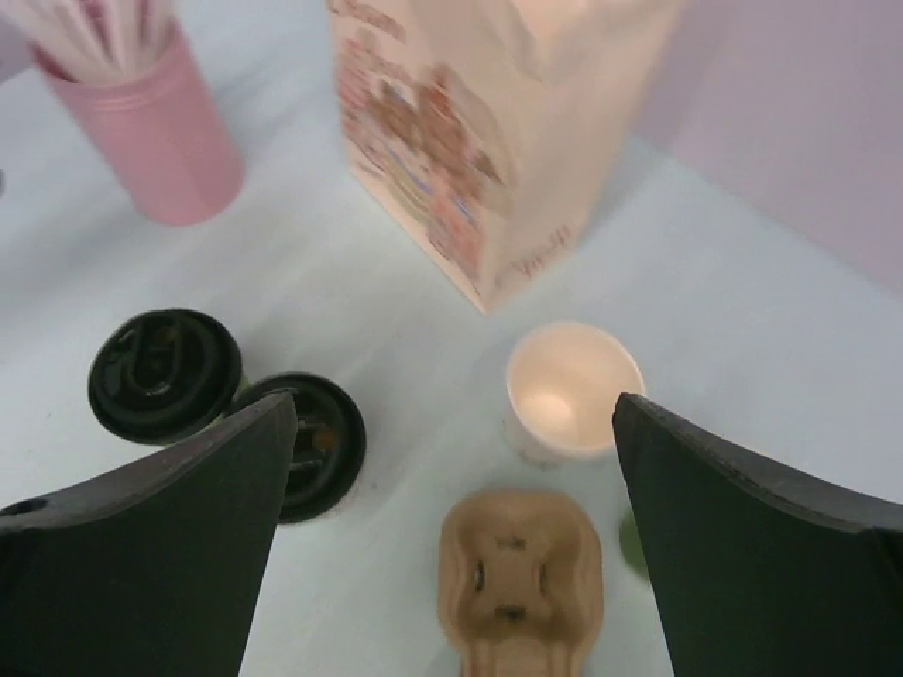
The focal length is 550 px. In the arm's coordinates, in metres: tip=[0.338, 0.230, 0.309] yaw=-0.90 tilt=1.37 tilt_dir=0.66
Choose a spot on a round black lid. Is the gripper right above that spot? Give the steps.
Round black lid: at (164, 377)
Spot straight below the gripper: (439, 535)
Offset right in the picture: about -0.167 m
Offset up in the picture: about 0.079 m
Picture right, in the arm's axes = (cos(yaw), sin(yaw)) = (cos(-0.90), sin(-0.90)) = (0.622, -0.783)
Picture up, in the arm's axes = (-sin(yaw), cos(yaw)) = (0.783, 0.622)
Move = offset right * picture right + offset up * picture up = -0.167 * (0.622, -0.783) + 0.079 * (0.783, 0.622) = (-0.042, 0.180) m
Target = tip + move = (0.338, 0.230) + (-0.042, 0.180) = (0.296, 0.410) m
Length of the move = sqrt((-0.042)^2 + 0.180^2) = 0.185 m
Lined up (within 0.02 m)? 0.185 >= 0.02, so no
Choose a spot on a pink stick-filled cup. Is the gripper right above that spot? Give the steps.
Pink stick-filled cup: at (155, 126)
Spot straight below the gripper: (439, 535)
Offset right in the picture: about -0.219 m
Offset up in the picture: about 0.279 m
Picture right, in the arm's axes = (cos(yaw), sin(yaw)) = (cos(-0.90), sin(-0.90)) = (0.622, -0.783)
Picture up, in the arm's axes = (-sin(yaw), cos(yaw)) = (0.783, 0.622)
Move = offset right * picture right + offset up * picture up = -0.219 * (0.622, -0.783) + 0.279 * (0.783, 0.622) = (0.082, 0.345) m
Target = tip + move = (0.338, 0.230) + (0.082, 0.345) = (0.420, 0.575) m
Length of the move = sqrt(0.082^2 + 0.345^2) = 0.355 m
Lined up (within 0.02 m)? 0.355 >= 0.02, so no
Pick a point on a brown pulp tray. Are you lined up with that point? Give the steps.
Brown pulp tray: at (522, 605)
Spot straight below the gripper: (439, 535)
Offset right in the picture: about 0.057 m
Offset up in the picture: about -0.040 m
Picture right, in the arm's axes = (cos(yaw), sin(yaw)) = (cos(-0.90), sin(-0.90)) = (0.622, -0.783)
Picture up, in the arm's axes = (-sin(yaw), cos(yaw)) = (0.783, 0.622)
Move = offset right * picture right + offset up * picture up = 0.057 * (0.622, -0.783) + (-0.040) * (0.783, 0.622) = (0.004, -0.070) m
Target = tip + move = (0.338, 0.230) + (0.004, -0.070) = (0.342, 0.160) m
Length of the move = sqrt(0.004^2 + (-0.070)^2) = 0.070 m
Lined up (within 0.02 m)? 0.070 >= 0.02, so no
